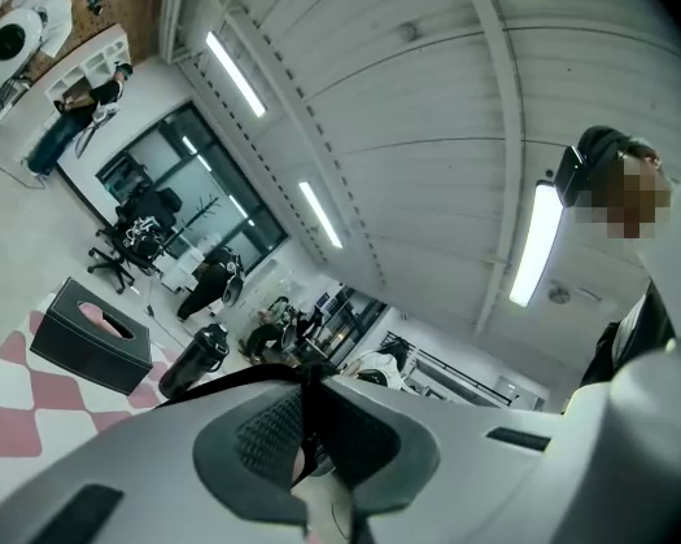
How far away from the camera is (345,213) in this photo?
2823 mm

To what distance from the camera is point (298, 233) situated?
4.44m

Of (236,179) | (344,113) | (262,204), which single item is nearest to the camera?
(344,113)

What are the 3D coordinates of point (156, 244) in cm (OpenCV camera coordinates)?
(-202.0, -33.4, 160.8)

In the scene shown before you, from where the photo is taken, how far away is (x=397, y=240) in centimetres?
278.3

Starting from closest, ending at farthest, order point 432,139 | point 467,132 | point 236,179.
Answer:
point 467,132
point 432,139
point 236,179

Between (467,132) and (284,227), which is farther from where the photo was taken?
(284,227)

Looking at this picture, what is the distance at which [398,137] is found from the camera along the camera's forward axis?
166.7 centimetres

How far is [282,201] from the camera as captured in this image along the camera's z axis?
3963mm

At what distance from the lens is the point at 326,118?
1.92 m

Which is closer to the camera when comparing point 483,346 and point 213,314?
point 483,346

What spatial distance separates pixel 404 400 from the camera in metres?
0.07

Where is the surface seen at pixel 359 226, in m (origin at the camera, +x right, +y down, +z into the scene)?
(0.313, -0.724, 3.078)

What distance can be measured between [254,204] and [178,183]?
1582mm

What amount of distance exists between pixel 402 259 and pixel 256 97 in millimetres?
2907

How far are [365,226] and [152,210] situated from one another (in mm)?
2894

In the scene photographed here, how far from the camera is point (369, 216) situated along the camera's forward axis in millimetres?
2803

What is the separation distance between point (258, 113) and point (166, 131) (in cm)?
217.7

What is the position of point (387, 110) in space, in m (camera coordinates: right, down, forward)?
(0.465, -1.451, 1.506)

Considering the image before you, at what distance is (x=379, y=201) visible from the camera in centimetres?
246.3

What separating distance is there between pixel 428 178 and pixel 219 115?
367.4 centimetres

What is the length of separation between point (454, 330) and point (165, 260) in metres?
5.23

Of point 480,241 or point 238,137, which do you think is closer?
point 480,241
